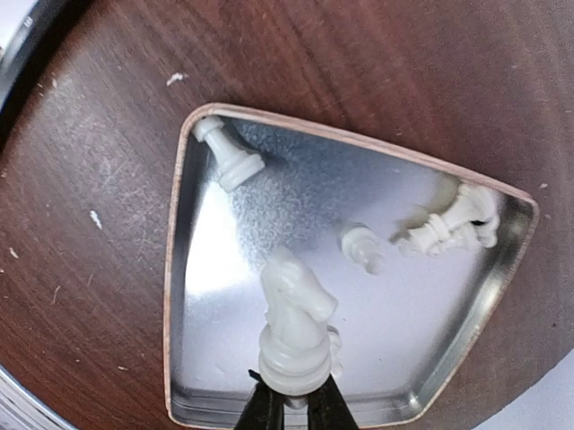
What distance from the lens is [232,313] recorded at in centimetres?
13.5

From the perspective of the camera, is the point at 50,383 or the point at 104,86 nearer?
the point at 104,86

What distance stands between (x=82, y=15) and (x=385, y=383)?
0.252m

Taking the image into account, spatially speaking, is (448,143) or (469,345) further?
(469,345)

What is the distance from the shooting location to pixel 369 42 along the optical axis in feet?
0.338

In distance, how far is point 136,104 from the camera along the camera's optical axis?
0.101 meters

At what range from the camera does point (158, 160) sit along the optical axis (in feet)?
0.359

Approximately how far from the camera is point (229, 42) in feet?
0.321

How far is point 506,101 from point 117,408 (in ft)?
0.975

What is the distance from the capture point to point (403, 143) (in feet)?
0.388

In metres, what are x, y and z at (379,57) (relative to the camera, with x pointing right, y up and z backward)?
(0.035, 0.061, -0.105)

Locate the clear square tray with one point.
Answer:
(176,296)

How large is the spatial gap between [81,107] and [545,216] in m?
0.250

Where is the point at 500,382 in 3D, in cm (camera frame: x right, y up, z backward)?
(18.9, -15.3, -20.0)

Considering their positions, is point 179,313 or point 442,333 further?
point 442,333

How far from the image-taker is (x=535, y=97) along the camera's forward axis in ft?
0.382

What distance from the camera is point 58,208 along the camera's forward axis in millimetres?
109

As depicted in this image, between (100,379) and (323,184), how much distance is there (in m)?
0.179
